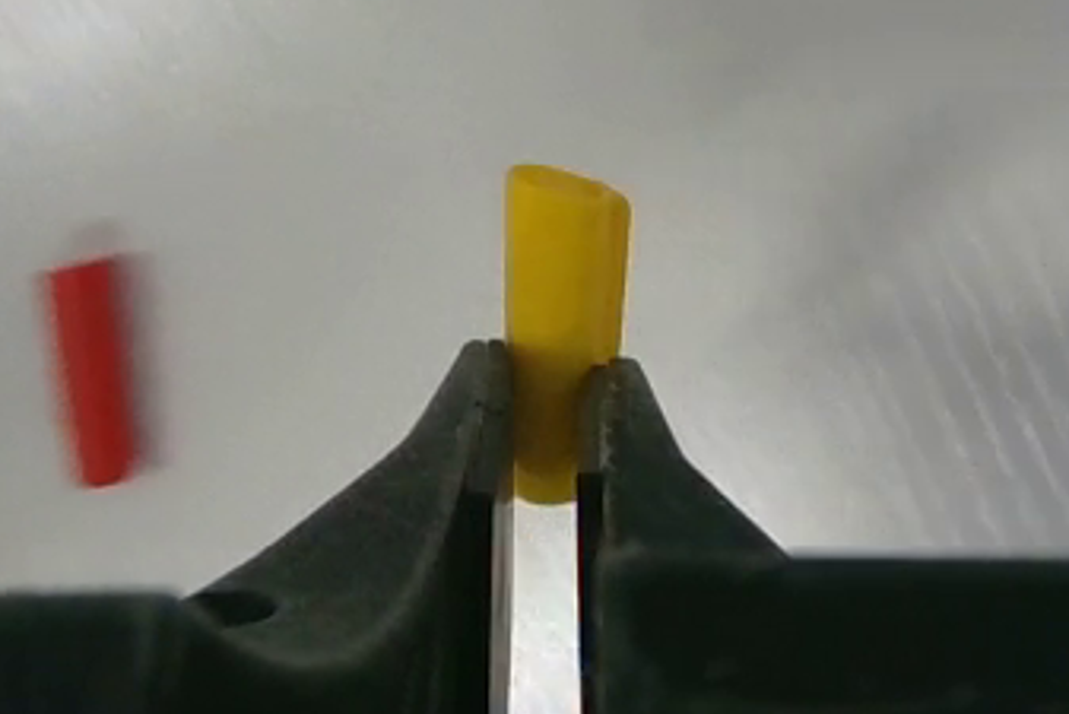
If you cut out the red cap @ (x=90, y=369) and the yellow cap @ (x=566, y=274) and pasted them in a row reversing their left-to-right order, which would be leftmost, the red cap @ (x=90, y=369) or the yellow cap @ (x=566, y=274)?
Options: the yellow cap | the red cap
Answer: the yellow cap
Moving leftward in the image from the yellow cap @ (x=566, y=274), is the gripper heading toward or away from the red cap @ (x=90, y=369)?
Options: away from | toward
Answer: toward
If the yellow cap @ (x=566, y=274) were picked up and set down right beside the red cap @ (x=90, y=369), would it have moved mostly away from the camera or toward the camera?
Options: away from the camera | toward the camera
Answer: away from the camera
